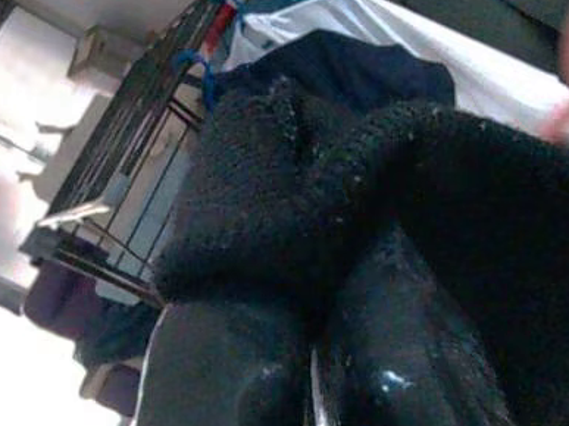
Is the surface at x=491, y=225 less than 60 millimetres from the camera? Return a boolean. false
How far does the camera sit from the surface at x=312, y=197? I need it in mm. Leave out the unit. 62
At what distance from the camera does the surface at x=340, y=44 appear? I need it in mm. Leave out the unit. 903
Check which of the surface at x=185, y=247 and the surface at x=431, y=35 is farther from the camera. surface at x=431, y=35
